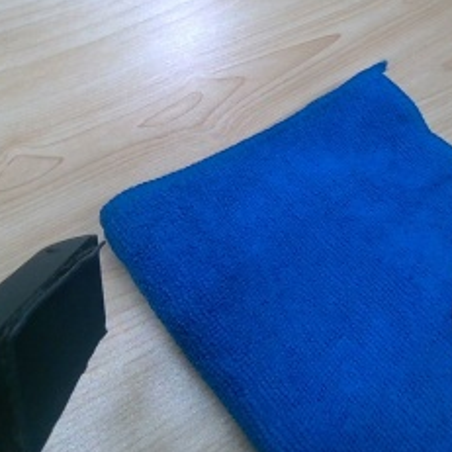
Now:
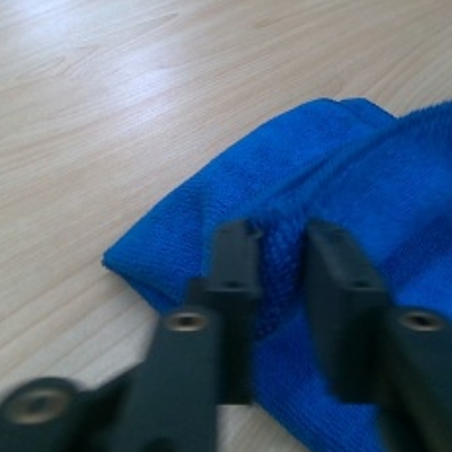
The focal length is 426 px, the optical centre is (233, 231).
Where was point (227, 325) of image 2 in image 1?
on the gripper
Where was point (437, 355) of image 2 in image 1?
on the gripper
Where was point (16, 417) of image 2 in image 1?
on the gripper
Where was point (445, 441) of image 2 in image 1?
on the gripper
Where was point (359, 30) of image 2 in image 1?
out of view
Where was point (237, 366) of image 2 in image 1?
on the gripper
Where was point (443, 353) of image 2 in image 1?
on the gripper
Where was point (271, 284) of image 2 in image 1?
moved
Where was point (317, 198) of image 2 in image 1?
moved
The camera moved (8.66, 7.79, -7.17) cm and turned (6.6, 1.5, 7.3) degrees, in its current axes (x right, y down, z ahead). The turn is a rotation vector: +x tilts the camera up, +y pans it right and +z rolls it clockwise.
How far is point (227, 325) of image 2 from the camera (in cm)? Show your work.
Match in image 1: it moves with the camera, so can't triangulate
Estimated depth ≈ 7.7 cm
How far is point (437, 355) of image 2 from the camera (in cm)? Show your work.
Match in image 1: it moves with the camera, so can't triangulate
Estimated depth ≈ 6.3 cm
